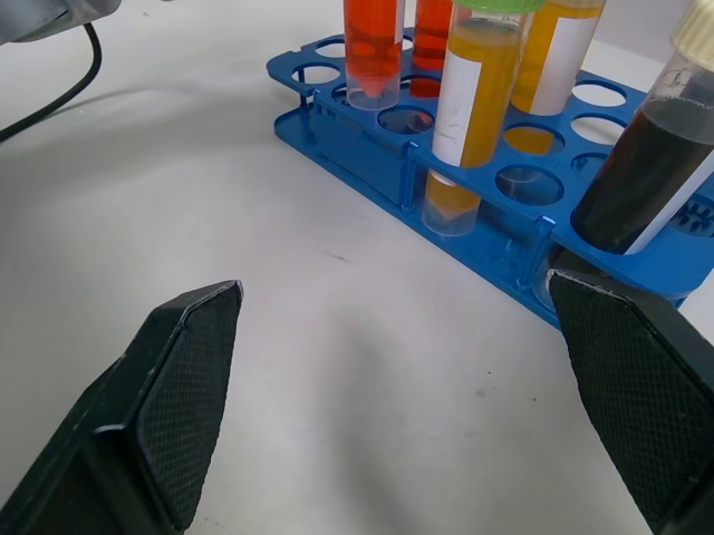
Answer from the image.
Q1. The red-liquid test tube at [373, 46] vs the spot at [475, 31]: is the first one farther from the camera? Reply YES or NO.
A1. YES

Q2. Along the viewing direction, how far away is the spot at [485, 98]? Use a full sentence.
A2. From the lens, the spot at [485, 98] is about 17.1 cm away.

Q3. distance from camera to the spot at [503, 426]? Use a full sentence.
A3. The depth of the spot at [503, 426] is 15.8 cm.

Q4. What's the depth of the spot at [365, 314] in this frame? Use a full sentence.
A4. The distance between the lens and the spot at [365, 314] is 19.1 cm.

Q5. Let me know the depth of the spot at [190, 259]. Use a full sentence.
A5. From the viewpoint of this photo, the spot at [190, 259] is 21.0 cm away.

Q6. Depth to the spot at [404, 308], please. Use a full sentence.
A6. The spot at [404, 308] lies at roughly 19.4 cm from the camera.

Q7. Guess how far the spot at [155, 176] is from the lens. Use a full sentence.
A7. Looking through the camera, the spot at [155, 176] is about 25.2 cm away.

